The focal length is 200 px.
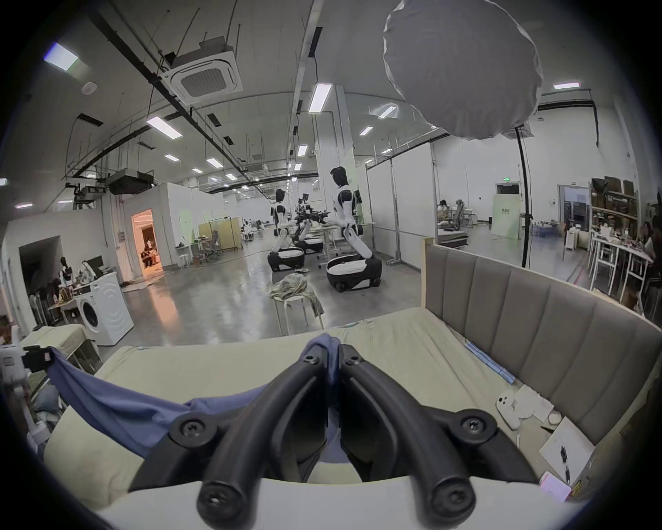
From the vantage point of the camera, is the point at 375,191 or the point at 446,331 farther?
the point at 375,191

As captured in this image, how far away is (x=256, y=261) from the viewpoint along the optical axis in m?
5.105

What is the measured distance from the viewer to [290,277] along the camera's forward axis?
4.902ft

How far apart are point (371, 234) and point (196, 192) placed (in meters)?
6.988

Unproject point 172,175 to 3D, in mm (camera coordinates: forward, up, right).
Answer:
(6114, 3899, -6883)

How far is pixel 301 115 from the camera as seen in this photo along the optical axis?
221.98 inches

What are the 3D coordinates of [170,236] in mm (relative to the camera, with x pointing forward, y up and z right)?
(5299, 1009, -5576)

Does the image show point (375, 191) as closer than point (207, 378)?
No

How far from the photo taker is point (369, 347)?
2.506 ft

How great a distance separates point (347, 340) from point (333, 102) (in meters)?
6.843

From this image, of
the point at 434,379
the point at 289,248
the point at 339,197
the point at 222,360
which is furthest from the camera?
the point at 289,248

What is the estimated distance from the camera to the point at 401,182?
2745mm

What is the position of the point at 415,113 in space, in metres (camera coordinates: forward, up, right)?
(6.017, 6.282, 3.513)

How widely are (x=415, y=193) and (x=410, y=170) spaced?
0.349 m

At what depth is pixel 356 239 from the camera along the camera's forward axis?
2470 mm

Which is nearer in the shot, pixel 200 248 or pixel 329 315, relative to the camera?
pixel 329 315

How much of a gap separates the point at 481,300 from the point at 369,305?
155.1cm

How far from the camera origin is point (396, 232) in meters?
3.219

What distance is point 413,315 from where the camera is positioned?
0.938 meters

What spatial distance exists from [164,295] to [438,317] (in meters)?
4.749

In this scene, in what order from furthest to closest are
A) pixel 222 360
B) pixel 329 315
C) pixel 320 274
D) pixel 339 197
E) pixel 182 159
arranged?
1. pixel 182 159
2. pixel 320 274
3. pixel 339 197
4. pixel 329 315
5. pixel 222 360

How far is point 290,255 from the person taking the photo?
368.1cm

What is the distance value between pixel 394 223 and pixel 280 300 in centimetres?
254.4
